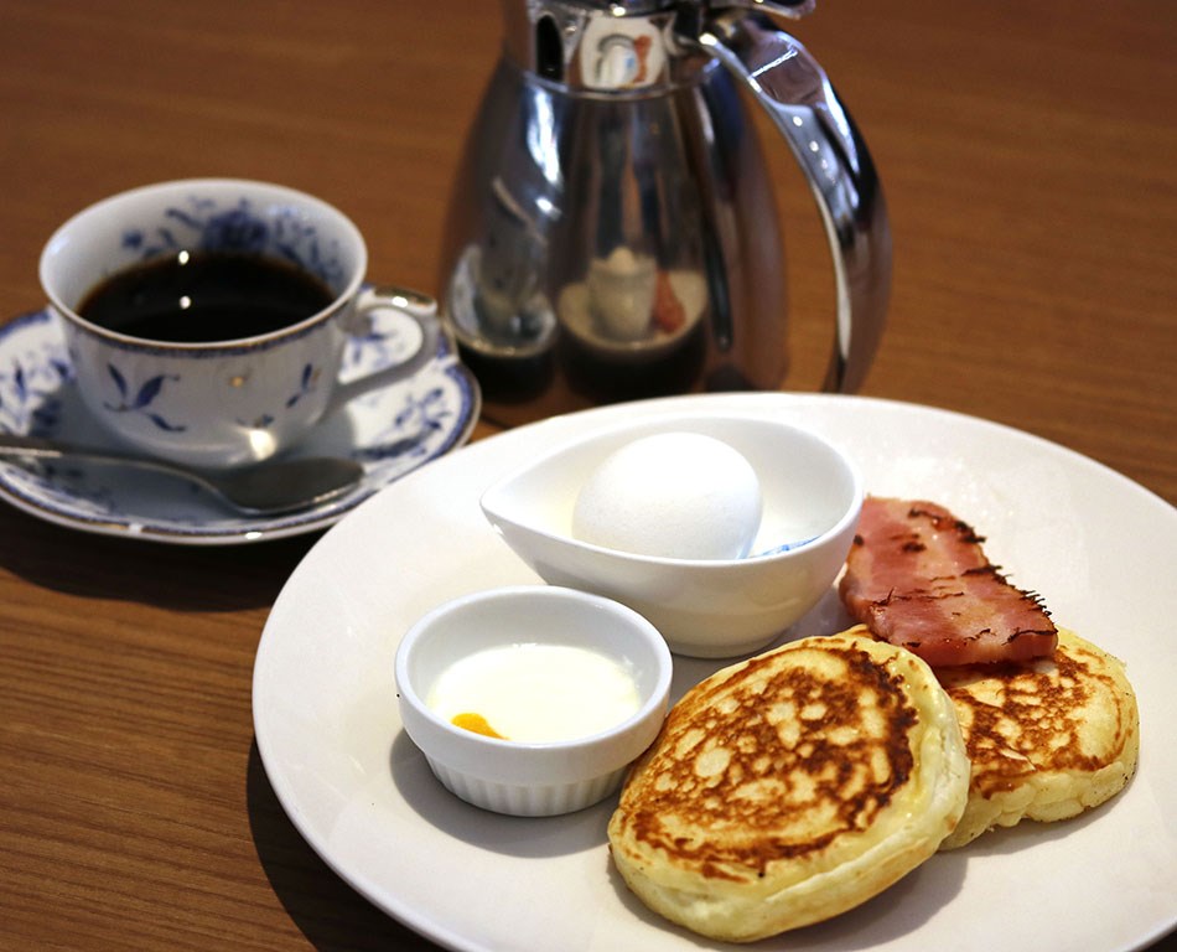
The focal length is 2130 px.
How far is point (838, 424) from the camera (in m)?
0.698
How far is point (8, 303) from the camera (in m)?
0.811
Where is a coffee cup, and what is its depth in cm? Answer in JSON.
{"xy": [222, 316], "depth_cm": 70.9}
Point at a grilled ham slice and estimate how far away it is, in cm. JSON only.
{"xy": [938, 588], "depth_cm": 61.0}
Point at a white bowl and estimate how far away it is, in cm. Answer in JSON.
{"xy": [696, 585], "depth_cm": 59.2}
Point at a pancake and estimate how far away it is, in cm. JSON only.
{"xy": [792, 787], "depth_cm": 53.7}
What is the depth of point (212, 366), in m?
0.666
